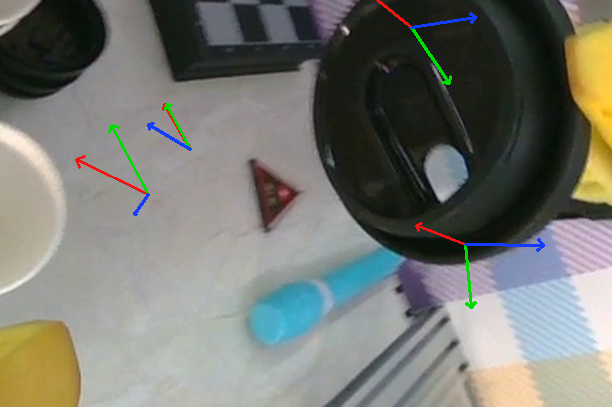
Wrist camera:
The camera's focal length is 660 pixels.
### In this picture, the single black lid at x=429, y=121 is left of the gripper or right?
right

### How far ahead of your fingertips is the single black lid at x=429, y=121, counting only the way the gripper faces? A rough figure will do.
0.09 m

